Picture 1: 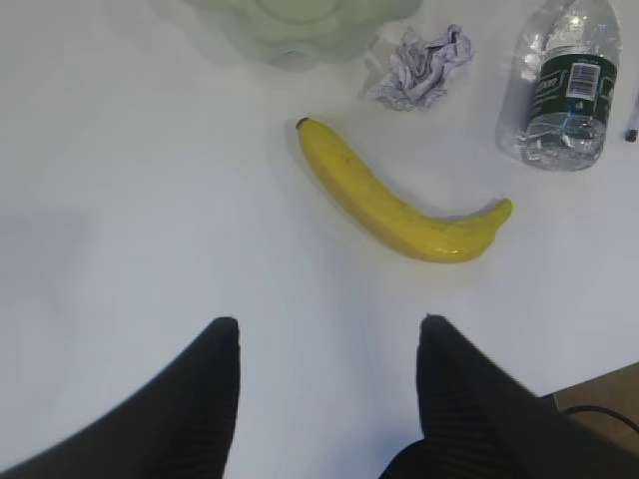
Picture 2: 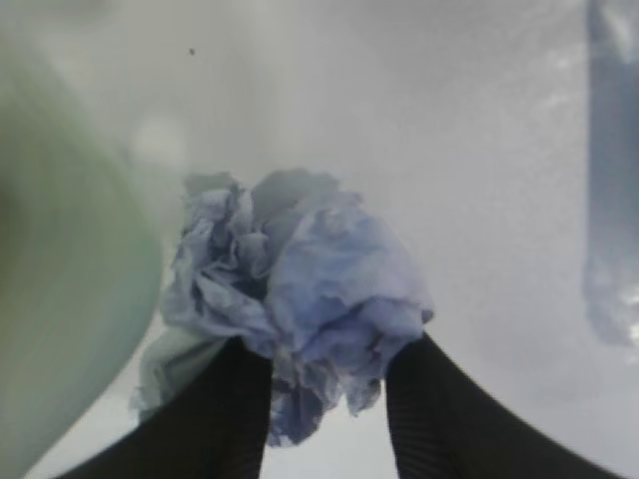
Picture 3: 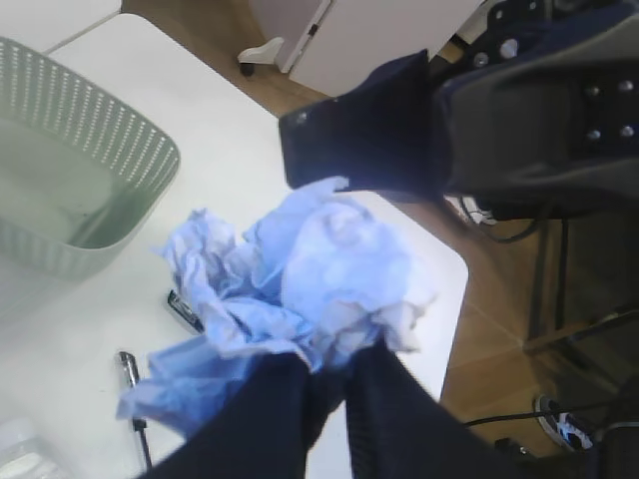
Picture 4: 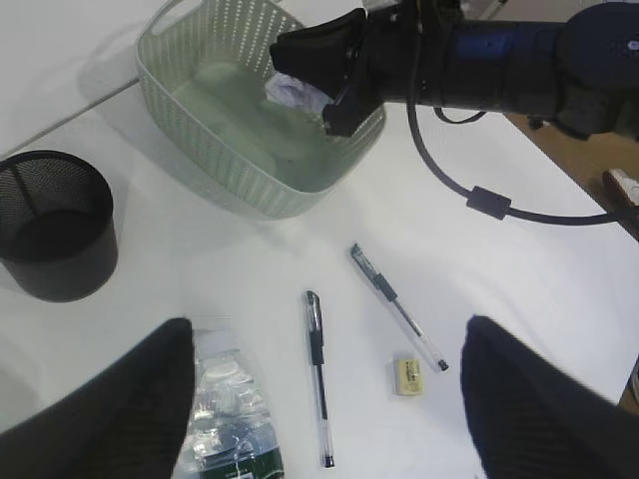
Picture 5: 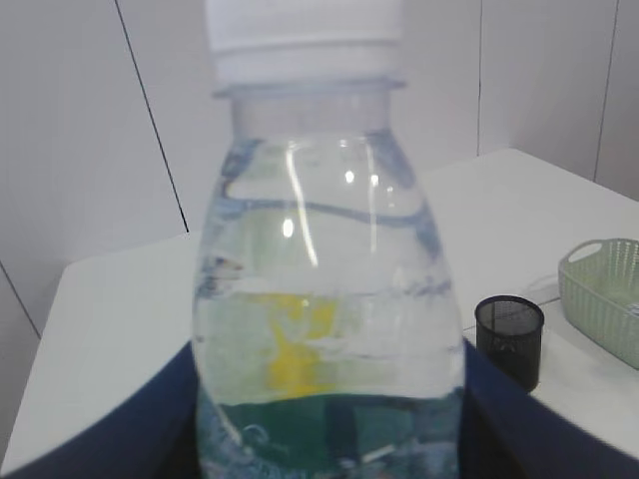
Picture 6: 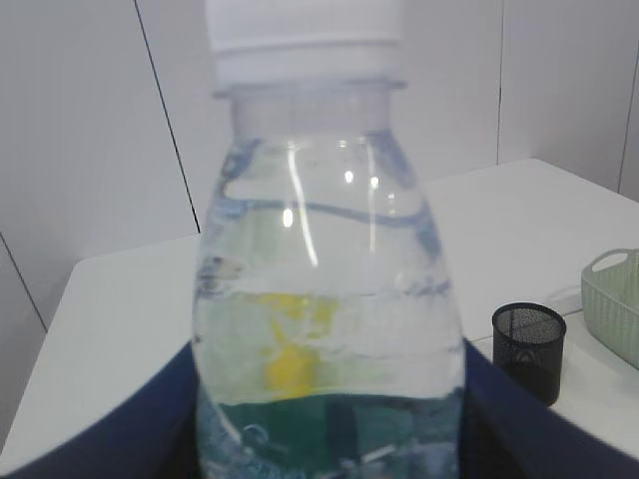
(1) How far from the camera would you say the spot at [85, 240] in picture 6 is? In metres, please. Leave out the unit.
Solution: 1.096
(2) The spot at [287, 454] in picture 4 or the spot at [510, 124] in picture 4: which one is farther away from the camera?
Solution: spot at [510, 124] in picture 4
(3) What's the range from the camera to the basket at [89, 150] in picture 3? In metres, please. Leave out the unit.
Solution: 0.504
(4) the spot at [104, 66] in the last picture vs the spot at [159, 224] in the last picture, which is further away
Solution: spot at [159, 224] in the last picture
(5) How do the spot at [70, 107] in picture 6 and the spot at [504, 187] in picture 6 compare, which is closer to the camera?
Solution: spot at [70, 107] in picture 6
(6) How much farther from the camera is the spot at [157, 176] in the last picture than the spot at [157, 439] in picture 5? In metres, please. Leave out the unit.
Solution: 1.005
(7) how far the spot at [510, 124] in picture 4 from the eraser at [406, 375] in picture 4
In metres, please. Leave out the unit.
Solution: 0.371
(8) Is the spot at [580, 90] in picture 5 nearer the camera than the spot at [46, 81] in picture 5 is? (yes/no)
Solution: No.
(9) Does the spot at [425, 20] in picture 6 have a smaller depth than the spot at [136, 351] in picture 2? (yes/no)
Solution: No.
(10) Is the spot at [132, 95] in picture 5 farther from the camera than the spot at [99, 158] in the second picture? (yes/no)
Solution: Yes.
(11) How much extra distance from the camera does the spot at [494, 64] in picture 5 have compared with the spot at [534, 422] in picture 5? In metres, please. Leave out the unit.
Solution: 1.096
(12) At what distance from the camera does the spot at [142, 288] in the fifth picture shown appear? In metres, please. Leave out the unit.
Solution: 1.008
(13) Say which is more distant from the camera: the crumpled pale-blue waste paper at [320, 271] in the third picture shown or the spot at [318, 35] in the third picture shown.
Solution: spot at [318, 35] in the third picture shown
